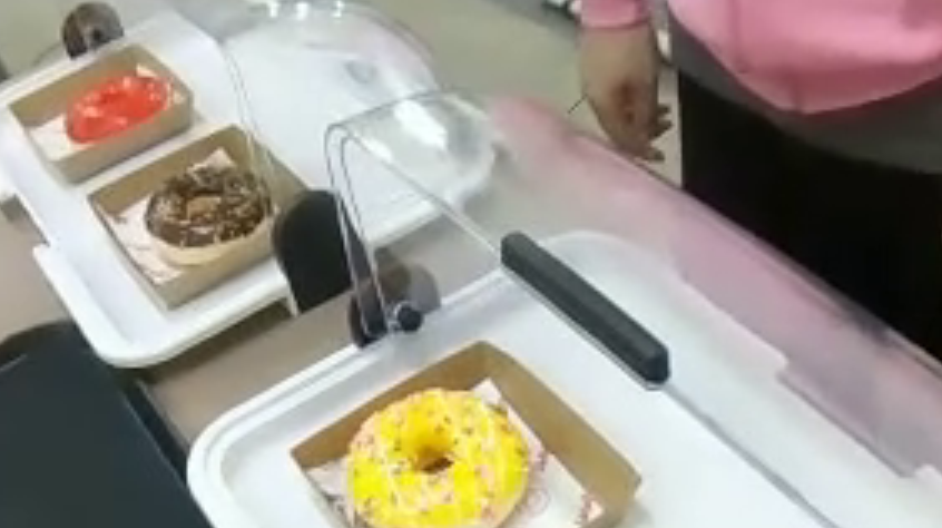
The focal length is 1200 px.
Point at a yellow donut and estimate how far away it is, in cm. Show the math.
Position in the image: (435, 456)
Endpoints: (349, 469), (529, 469)
Apparent span = 529 - 349 = 180 px
Real span ≈ 9.2 cm
Depth = focal length × real span / apparent span = 1200 × 9.2 / 180 = 61.3 cm
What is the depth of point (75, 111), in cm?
95.6
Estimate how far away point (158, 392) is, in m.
0.75
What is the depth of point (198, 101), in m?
0.98
